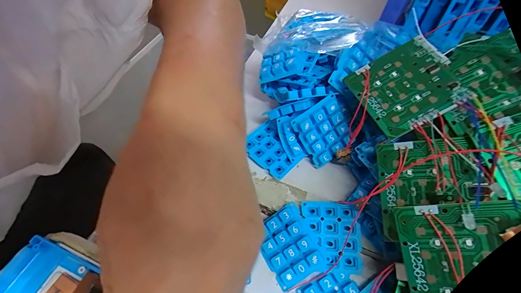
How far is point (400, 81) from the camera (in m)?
0.214
